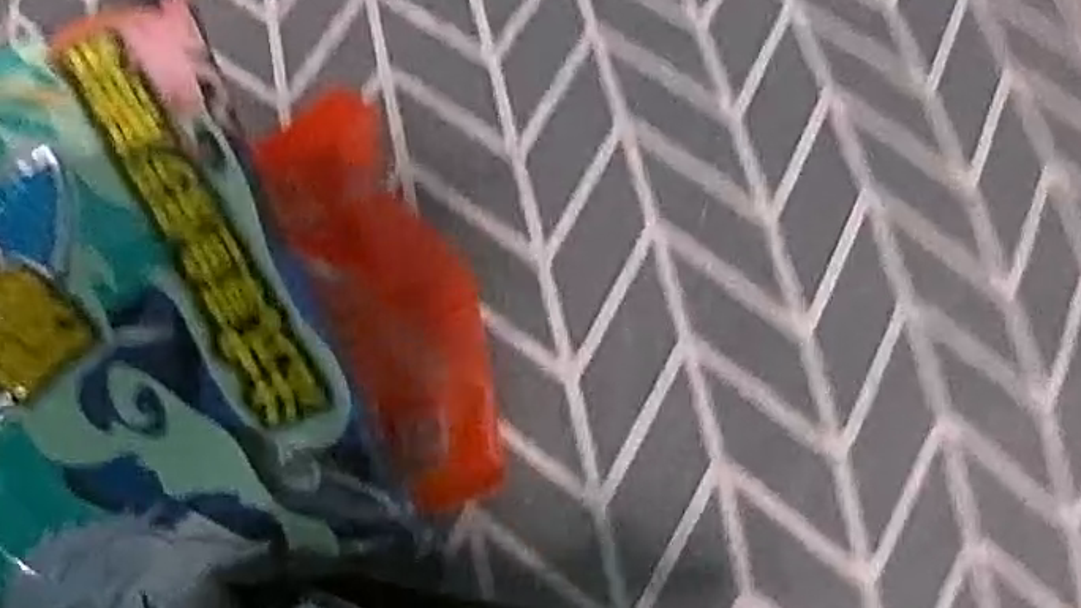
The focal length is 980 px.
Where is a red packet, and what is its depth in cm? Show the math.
Pixel: (391, 294)
Endpoints: (304, 103), (492, 493)
Span in the image = √((492 − 304)² + (493 − 103)²) = 433 px
Actual span ≈ 10.8 cm
Distance from the camera = focal length × actual span ÷ span in the image = 980 × 10.8 ÷ 433 = 24.4 cm
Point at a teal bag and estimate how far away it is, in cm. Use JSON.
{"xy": [75, 357], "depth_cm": 18.6}
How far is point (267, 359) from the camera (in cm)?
19.7
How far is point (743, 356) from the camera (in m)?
0.228
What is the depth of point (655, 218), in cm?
23.8
